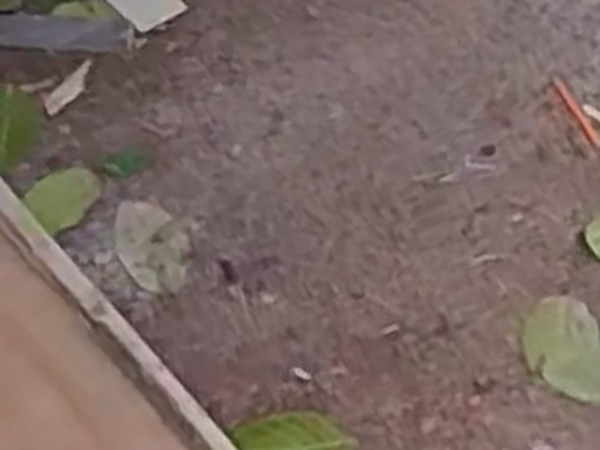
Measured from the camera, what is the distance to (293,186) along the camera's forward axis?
1899mm

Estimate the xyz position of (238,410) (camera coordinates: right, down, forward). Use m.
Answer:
(-0.084, 0.248, 1.665)

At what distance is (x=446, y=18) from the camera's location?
2.12 meters

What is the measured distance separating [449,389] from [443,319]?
0.11 metres

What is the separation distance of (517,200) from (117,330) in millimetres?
639

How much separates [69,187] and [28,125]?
0.17 meters

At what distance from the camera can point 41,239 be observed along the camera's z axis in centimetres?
174.4

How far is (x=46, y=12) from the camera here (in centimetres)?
206.1

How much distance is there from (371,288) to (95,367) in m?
0.42

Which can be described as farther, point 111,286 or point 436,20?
point 436,20

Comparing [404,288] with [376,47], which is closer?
[404,288]

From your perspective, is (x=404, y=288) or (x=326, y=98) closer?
(x=404, y=288)

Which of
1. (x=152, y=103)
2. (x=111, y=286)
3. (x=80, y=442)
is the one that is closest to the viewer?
(x=80, y=442)

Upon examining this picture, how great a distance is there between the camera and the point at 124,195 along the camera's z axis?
1831mm

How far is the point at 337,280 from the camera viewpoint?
1800mm

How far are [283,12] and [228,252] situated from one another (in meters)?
0.49

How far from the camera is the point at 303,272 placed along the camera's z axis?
1.80 metres

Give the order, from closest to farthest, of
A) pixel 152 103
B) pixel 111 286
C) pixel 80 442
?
pixel 80 442 < pixel 111 286 < pixel 152 103

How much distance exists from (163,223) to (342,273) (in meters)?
0.27

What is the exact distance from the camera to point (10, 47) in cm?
198.8

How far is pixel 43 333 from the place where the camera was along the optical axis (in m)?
1.66

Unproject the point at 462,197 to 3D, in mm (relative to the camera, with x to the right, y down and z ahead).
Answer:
(245, -42, 1881)

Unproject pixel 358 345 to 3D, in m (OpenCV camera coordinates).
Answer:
(0.081, 0.167, 1.727)
